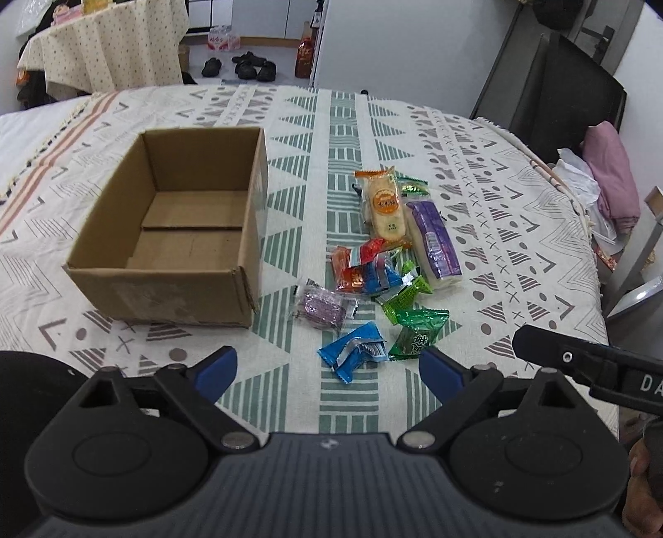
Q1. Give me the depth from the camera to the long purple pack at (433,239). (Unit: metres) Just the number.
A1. 0.332

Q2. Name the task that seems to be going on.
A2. Packing snacks into a box

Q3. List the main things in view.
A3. Cardboard box, wrapped snacks, patterned cloth, gripper, shoes

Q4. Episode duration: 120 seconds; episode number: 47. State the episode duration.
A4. The episode duration is 120 seconds.

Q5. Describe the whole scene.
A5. An open, empty cardboard box sits beside a pile of colourful wrapped snacks on a patterned cloth. A black gripper with blue-tipped jaws is in the foreground. Shoes, a small cloth-covered table and a dark chair are visible in the background.

